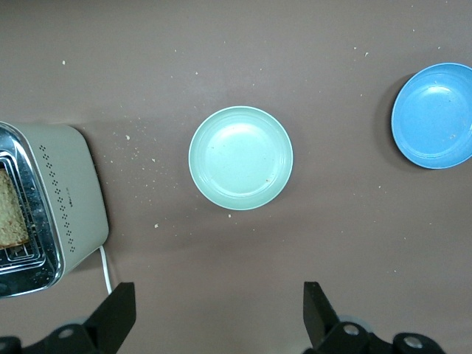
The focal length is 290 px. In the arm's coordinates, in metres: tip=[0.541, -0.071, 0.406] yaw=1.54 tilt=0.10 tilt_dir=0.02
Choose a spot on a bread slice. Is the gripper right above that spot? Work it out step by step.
Bread slice: at (13, 234)
Where the gripper would land: (232, 173)
Error right in the picture ≈ -0.298 m
Error up in the picture ≈ -0.047 m
Picture right, in the arm's axes = (cos(yaw), sin(yaw)) = (cos(1.54), sin(1.54)) = (0.031, 1.000)
Picture up, in the arm's axes = (-sin(yaw), cos(yaw)) = (-1.000, 0.031)
Move = error right · picture right + error up · picture up = -0.298 · (0.031, 1.000) + (-0.047) · (-1.000, 0.031) = (0.038, -0.299) m
New position = tip + move = (0.541, -0.071) + (0.038, -0.299) = (0.579, -0.370) m
Length of the move = √(0.038² + (-0.299)²) = 0.301 m
Lined up (within 0.02 m)? 0.301 ≥ 0.02, so no
